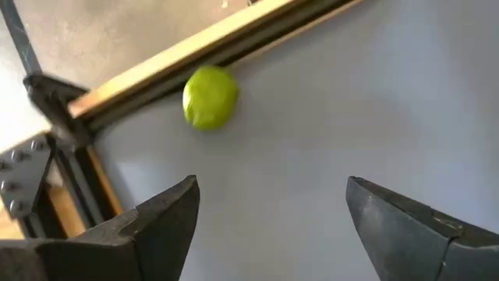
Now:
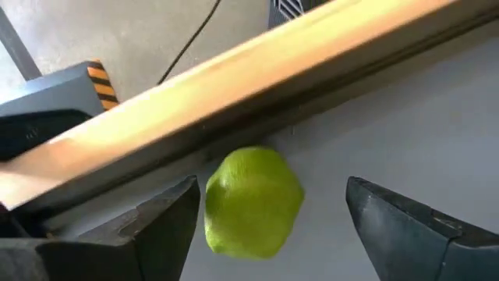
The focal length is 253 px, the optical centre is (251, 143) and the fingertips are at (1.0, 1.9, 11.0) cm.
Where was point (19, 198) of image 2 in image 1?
[80, 111]
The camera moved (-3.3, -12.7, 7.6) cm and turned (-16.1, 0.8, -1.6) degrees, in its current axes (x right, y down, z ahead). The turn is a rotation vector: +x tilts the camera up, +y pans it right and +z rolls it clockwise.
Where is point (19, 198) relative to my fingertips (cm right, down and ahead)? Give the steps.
Same point in image 1: (80, 111)
Lens distortion: small
Without the rotation = (80, 111) rotated by (16.1, -0.8, 1.6) degrees = (62, 28)
Parallax in y = 28 - 198 = -170 px
Pixels from centre = 28 - 143 = -115 px
Depth = (focal length * move down - pixels from centre * move ahead) / parallax = (253 * (-12.7) - (-115) * 7.6) / (-170) = (-3213.1 - (-874)) / (-170) = -2339.1 / (-170) = 13.8 cm
Right of the camera: about -12.8 cm
Down from the camera: about 3.1 cm
From the fingertips = (right, down, depth) - fingertips = (-12.8, 3.1, 13.8) - (1.0, 1.9, 11.0) = (-13.8, 1.2, 2.8) cm
If I closed now, would that point be between the fingertips? no
